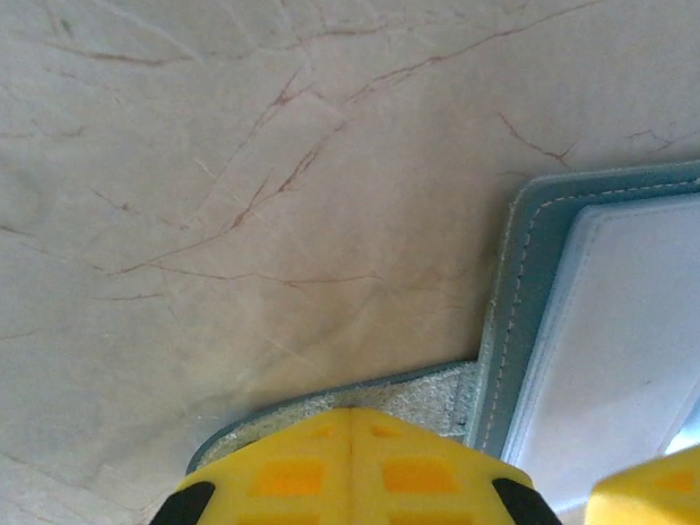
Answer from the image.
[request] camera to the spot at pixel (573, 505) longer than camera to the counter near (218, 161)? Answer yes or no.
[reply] Yes
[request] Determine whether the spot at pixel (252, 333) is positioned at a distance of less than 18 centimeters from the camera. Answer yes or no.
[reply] Yes
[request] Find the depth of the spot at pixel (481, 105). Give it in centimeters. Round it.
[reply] I'd say 7 centimeters.
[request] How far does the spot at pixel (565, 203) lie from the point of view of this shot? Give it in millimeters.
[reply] That's 75 millimeters.
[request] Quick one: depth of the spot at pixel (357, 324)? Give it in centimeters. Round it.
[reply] 8 centimeters from the camera.
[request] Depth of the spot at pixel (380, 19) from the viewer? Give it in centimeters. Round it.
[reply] It's roughly 6 centimeters from the lens.
